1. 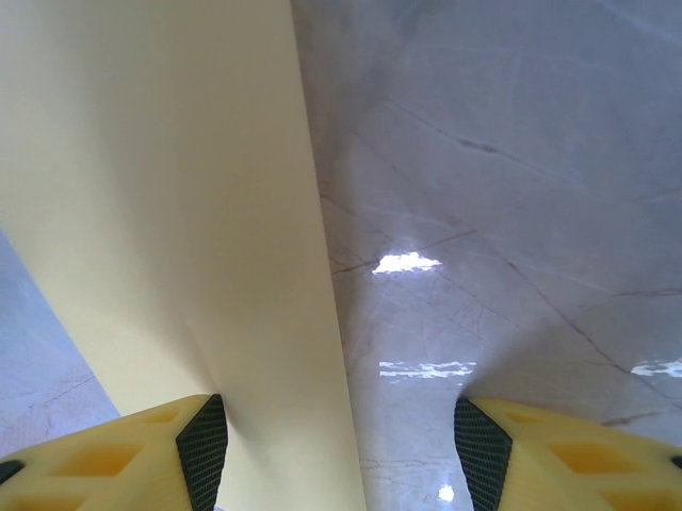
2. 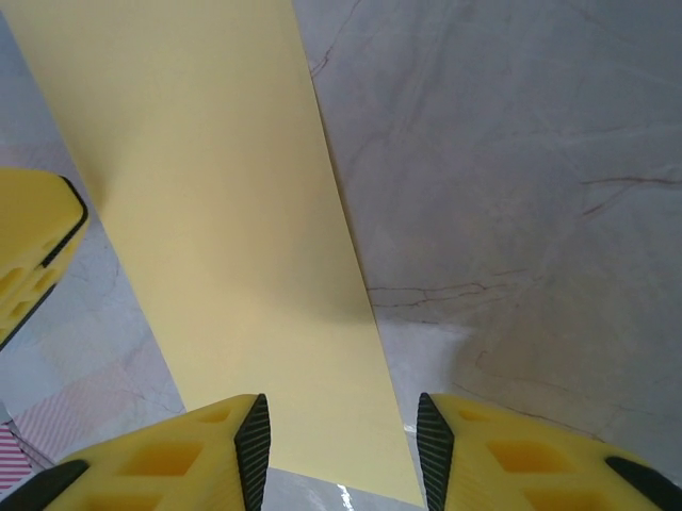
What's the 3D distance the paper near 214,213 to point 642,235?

Somewhere around 10.3 cm.

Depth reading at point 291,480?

Point 291,480 sits about 15.9 cm away.

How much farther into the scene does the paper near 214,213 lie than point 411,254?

Just about 3.4 cm.

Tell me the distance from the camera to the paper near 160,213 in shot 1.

The paper near 160,213 in shot 1 sits about 8.3 cm away.

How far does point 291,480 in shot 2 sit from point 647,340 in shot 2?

Straight line: 13.4 cm.

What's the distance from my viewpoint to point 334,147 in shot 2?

It's 9.1 cm away.

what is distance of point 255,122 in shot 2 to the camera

Depth: 10.1 cm.

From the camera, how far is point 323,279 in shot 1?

About 8.1 cm from the camera.

